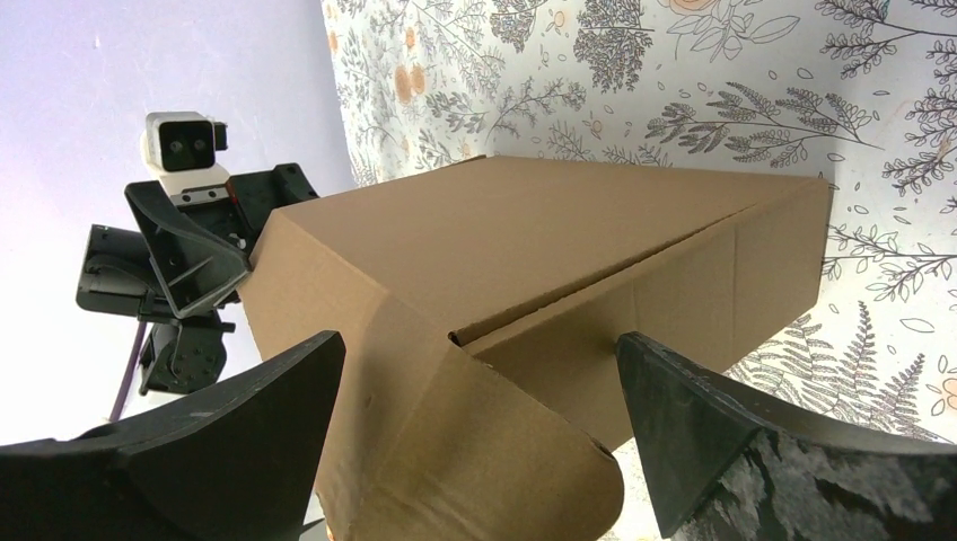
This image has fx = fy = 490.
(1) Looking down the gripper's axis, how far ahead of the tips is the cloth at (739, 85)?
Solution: ~13.1 cm
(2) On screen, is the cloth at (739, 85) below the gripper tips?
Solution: no
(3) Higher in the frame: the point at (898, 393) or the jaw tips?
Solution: the jaw tips
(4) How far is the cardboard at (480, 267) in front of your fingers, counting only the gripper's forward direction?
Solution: ~2.3 cm
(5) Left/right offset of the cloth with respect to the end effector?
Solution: 12.0 cm right
